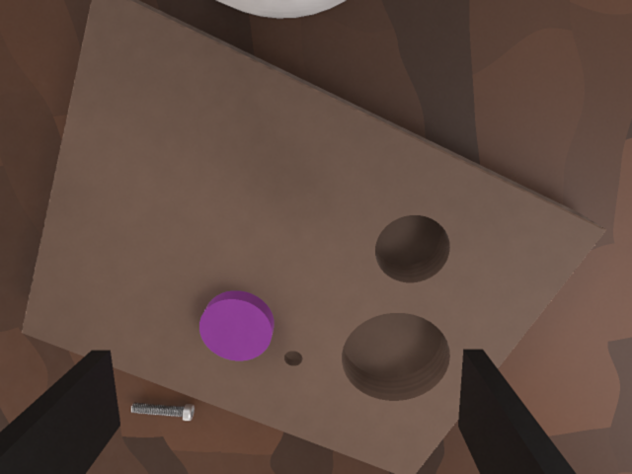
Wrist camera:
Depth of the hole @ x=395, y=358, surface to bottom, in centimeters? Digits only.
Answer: 1.5
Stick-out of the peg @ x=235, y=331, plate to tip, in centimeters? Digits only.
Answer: 0.7
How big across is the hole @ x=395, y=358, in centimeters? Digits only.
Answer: 4.4
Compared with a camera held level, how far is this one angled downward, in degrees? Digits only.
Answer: 68
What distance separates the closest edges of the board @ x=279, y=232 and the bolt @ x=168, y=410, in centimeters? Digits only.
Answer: 2.1
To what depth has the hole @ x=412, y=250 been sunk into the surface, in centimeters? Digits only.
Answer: 1.5
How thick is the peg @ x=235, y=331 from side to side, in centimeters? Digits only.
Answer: 2.9
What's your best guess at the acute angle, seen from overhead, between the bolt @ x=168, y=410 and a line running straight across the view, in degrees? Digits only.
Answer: 3
